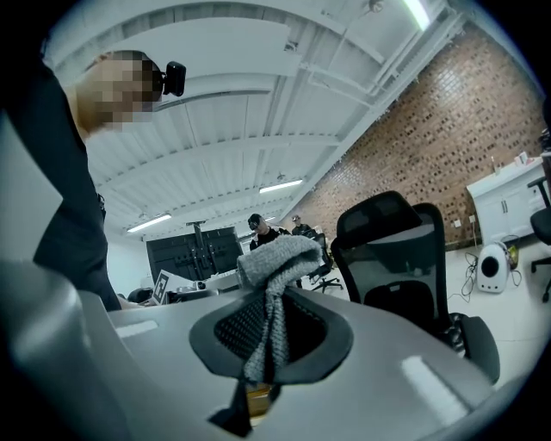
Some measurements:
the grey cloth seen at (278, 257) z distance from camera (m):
0.1
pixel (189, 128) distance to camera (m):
1.3
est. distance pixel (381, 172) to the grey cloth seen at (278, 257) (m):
2.8
